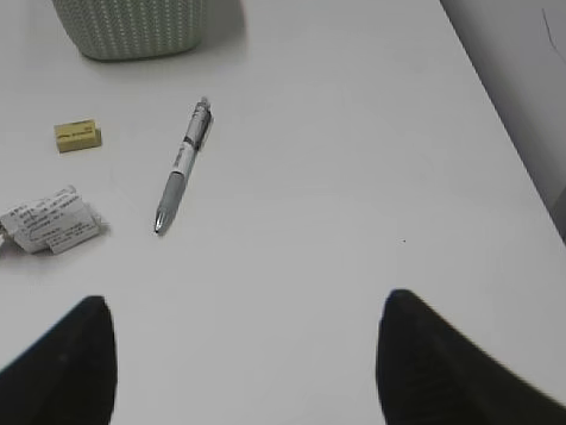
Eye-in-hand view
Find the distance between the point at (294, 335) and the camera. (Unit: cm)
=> About 37.0 cm
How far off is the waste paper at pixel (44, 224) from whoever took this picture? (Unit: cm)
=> About 37.6 cm
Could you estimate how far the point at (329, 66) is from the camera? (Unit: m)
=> About 0.539 m
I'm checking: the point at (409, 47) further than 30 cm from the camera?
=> Yep
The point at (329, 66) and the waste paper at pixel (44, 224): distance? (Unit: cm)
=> About 29.4 cm
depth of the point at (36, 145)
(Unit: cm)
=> About 46.0 cm
